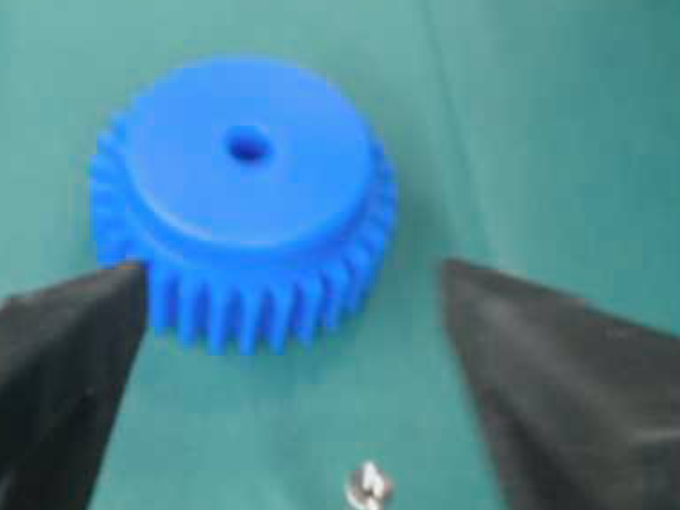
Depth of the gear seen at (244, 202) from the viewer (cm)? 31.0 cm
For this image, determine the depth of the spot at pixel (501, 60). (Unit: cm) 40.3 cm
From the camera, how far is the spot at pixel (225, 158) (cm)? 31.7 cm
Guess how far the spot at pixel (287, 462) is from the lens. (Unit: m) 0.311 m
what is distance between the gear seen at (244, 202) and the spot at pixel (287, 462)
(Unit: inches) 2.8 in
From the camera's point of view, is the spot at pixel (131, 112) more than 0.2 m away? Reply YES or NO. YES
